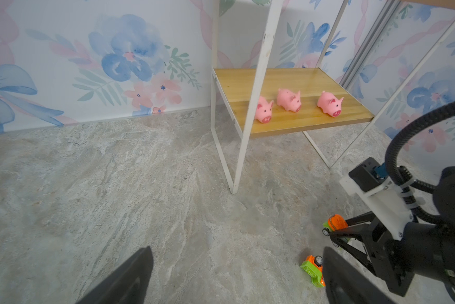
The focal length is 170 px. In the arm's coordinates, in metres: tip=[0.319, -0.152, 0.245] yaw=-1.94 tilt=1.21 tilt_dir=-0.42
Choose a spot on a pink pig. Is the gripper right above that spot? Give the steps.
Pink pig: pixel (328, 102)
Where the gripper would land: (214, 303)
Offset right in the picture: about 0.181 m
Offset up in the picture: about 0.251 m
Picture right, in the arm's axes = (cos(yaw), sin(yaw)) = (cos(-1.94), sin(-1.94)) = (-0.361, -0.933)
Picture up, in the arm's axes = (-sin(yaw), cos(yaw)) = (0.933, -0.361)
Move = offset right * picture right + offset up * picture up = 0.181 * (-0.361, -0.933) + 0.251 * (0.933, -0.361) = (0.169, -0.259) m
Goal = tip + move = (0.319, -0.152) + (0.169, -0.259) = (0.488, -0.411) m
Distance to move = sqrt(0.169^2 + (-0.259)^2) = 0.309 m
Lined up (within 0.02 m)? 0.309 >= 0.02, so no
